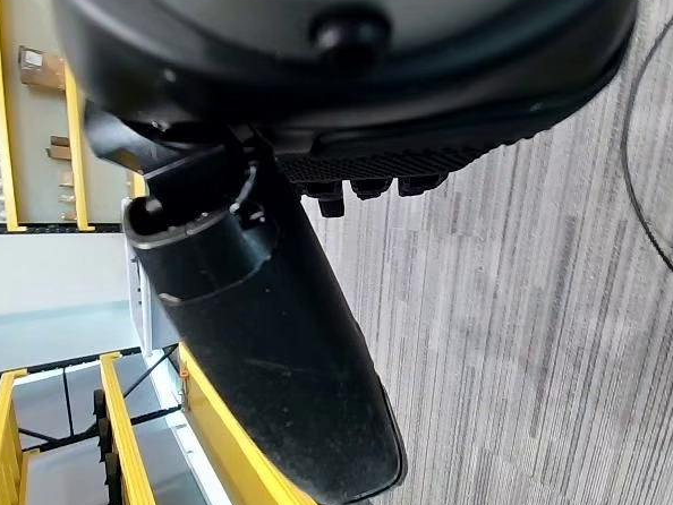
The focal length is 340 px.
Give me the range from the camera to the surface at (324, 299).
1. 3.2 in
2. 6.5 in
1
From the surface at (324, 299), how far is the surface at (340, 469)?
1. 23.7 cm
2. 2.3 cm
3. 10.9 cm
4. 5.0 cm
4
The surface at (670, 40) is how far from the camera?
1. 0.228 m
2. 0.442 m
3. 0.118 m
2
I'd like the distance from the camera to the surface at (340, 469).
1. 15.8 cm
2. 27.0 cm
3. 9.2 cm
3
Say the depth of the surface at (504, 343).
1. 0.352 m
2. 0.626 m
2
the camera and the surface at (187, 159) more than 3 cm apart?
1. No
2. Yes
2
